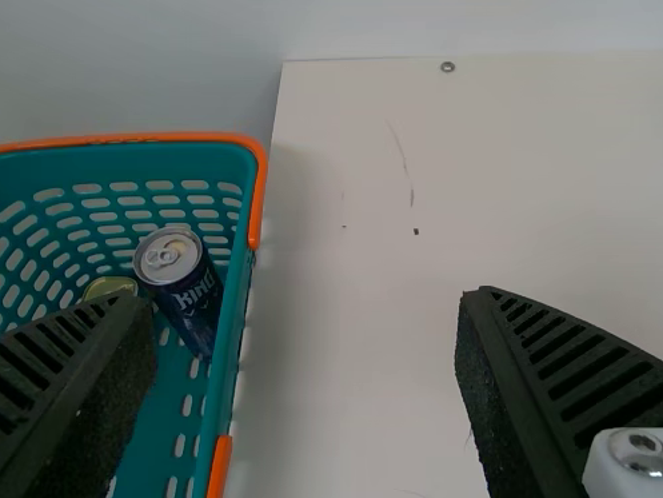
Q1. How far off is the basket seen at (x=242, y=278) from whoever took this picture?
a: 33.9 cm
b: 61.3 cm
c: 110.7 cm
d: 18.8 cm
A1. a

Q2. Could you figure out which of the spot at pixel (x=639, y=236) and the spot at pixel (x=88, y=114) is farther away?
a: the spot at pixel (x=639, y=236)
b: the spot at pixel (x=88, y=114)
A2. b

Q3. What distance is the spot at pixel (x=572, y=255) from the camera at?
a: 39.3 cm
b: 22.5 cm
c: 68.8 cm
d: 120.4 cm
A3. a

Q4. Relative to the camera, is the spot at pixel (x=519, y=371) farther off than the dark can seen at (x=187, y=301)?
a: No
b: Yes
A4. a

